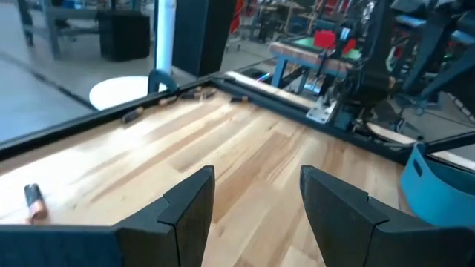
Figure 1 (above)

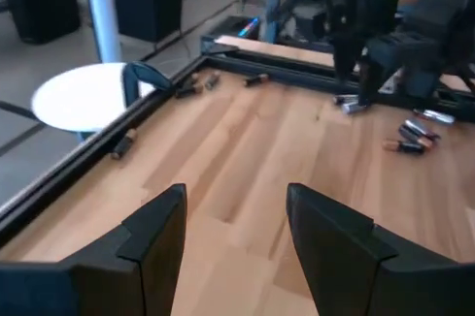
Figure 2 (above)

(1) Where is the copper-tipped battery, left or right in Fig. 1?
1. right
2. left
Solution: 2
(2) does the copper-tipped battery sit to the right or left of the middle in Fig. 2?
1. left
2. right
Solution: 1
